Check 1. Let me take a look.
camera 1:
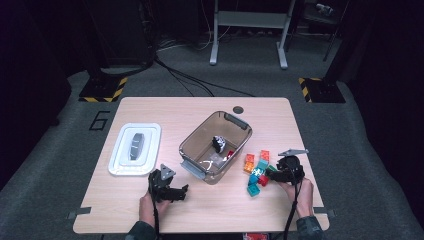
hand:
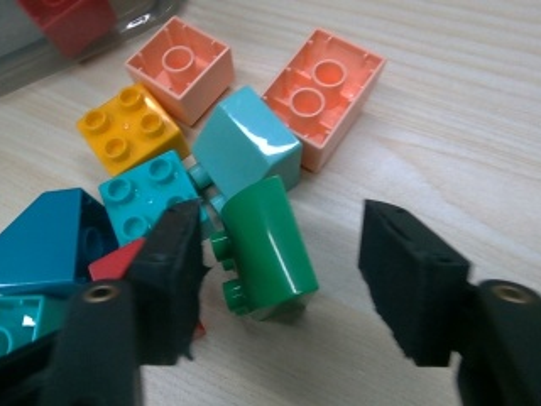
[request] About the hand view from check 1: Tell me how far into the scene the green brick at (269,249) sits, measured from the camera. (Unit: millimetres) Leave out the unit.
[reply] 85
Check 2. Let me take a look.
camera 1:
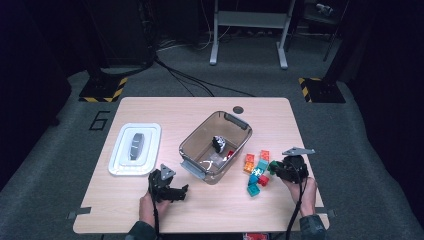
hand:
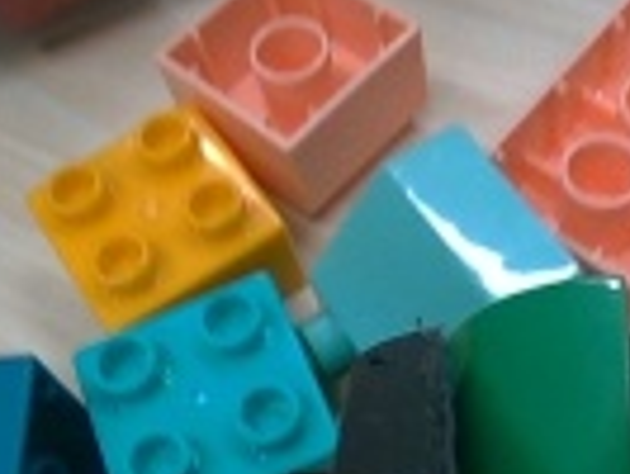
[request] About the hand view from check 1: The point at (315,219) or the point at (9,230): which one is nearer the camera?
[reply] point at (9,230)
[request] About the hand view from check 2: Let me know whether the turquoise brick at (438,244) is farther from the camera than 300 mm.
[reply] no
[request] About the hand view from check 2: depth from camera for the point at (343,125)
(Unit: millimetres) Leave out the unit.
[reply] 172
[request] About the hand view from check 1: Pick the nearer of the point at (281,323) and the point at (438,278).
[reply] point at (438,278)
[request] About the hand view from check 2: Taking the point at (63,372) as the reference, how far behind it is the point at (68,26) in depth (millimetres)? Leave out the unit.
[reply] 36
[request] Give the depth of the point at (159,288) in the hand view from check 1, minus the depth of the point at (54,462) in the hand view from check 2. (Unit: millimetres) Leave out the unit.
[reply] -78
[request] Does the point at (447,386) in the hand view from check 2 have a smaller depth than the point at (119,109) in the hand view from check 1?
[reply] yes
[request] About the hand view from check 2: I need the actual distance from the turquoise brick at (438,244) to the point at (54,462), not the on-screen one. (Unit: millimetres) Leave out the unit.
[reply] 61
